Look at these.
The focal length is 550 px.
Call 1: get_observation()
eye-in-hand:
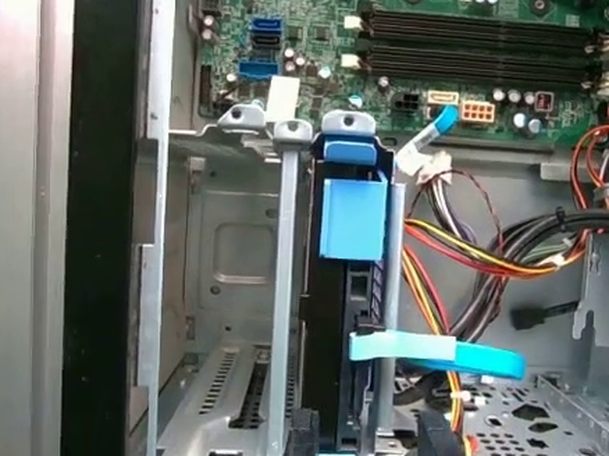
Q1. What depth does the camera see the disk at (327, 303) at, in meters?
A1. 0.185

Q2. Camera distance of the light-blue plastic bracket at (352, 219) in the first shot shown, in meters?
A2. 0.179

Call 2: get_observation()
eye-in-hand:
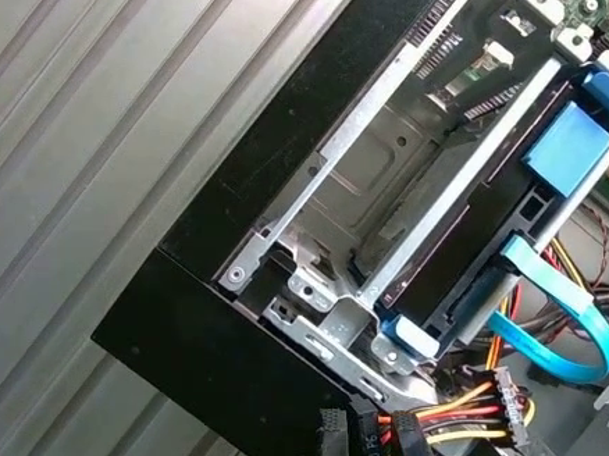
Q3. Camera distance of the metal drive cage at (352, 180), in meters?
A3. 0.334

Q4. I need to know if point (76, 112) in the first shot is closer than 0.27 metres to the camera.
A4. yep

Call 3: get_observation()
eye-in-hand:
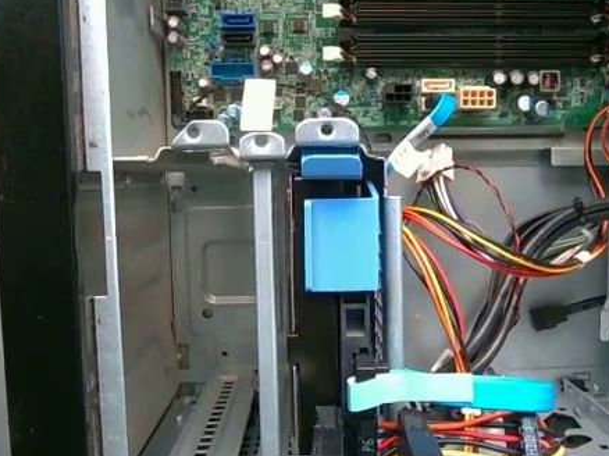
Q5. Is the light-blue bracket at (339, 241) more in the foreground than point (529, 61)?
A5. yep

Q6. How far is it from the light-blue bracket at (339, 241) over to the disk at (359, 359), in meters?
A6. 0.035

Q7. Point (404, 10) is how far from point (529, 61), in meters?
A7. 0.071

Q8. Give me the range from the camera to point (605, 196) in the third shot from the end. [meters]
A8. 0.288

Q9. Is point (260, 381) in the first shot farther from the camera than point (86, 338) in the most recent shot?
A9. yep

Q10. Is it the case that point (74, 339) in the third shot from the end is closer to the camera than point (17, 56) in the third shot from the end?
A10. yep

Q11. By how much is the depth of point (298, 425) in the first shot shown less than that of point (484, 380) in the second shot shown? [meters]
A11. 0.034

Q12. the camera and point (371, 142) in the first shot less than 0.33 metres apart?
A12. yep

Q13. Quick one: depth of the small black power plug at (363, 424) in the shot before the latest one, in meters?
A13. 0.152

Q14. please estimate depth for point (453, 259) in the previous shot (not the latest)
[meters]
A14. 0.186

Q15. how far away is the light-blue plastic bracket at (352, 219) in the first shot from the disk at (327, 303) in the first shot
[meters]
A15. 0.030

